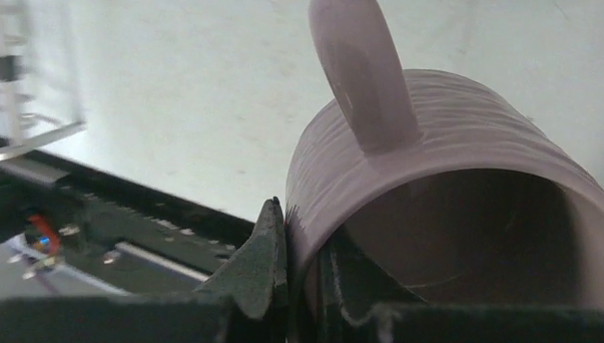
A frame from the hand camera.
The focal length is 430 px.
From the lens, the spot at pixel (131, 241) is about 47 cm away.
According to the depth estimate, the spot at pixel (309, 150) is 14 cm from the camera.
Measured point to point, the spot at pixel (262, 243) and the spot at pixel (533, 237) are 10 cm apart.
